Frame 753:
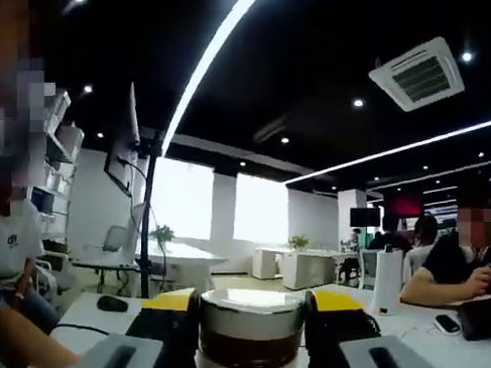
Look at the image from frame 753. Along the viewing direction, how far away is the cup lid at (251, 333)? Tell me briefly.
Approximately 0.08 m.

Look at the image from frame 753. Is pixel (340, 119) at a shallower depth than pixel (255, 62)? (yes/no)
No.

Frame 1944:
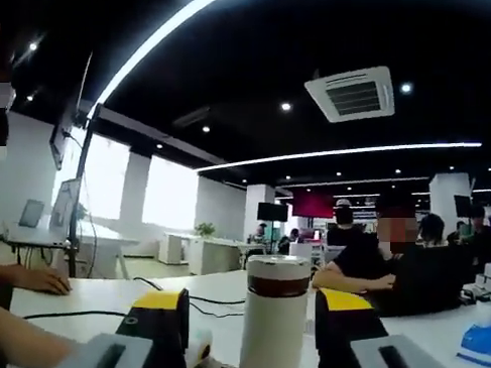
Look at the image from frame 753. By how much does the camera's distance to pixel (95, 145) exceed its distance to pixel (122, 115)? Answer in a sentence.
That's about 3.22 m.

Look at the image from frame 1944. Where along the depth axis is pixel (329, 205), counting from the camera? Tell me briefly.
3.16 m.

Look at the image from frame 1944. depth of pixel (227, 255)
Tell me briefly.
Estimated at 4.14 m.

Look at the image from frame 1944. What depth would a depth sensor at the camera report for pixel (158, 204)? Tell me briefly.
5.14 m or so.

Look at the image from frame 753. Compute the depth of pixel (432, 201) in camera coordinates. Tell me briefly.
Estimated at 4.61 m.

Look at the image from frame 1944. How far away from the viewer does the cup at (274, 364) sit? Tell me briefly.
0.14 m, roughly.

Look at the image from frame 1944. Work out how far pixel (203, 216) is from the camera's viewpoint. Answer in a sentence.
The depth is 6.09 m.

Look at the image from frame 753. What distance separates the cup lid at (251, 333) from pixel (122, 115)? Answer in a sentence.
I'd say 0.80 m.

